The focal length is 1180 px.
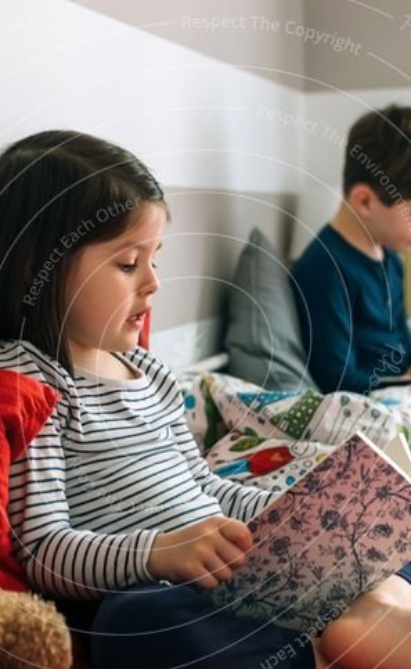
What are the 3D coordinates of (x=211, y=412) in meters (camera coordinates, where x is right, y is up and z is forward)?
(0.01, -0.11, 1.60)

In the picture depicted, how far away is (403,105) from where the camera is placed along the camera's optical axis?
249cm

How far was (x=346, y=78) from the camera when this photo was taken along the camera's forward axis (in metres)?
2.53

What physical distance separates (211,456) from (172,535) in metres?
0.50

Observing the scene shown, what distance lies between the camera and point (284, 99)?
237 cm

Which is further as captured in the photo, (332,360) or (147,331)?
(332,360)

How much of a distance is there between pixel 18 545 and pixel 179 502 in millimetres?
199

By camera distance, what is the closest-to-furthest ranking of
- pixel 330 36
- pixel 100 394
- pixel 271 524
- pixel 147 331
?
pixel 271 524
pixel 100 394
pixel 147 331
pixel 330 36

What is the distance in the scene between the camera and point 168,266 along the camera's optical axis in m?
1.75

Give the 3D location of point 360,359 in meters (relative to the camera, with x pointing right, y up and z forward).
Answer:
(0.27, -0.04, 2.05)

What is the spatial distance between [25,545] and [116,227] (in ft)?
1.07

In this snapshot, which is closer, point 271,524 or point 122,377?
point 271,524

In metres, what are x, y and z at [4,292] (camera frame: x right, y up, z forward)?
(-0.20, 0.04, 1.16)

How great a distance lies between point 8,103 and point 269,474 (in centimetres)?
53

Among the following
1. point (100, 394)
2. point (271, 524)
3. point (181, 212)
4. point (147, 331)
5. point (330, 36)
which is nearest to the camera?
point (271, 524)

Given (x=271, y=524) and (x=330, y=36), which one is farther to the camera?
(x=330, y=36)

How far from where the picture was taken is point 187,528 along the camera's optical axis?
1004 mm

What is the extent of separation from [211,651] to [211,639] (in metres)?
0.01

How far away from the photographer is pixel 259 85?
86.2 inches

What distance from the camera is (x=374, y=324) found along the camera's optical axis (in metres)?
2.07

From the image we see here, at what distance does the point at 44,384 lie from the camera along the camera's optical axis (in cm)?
109

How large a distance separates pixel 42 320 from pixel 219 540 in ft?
1.03

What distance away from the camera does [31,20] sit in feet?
4.39
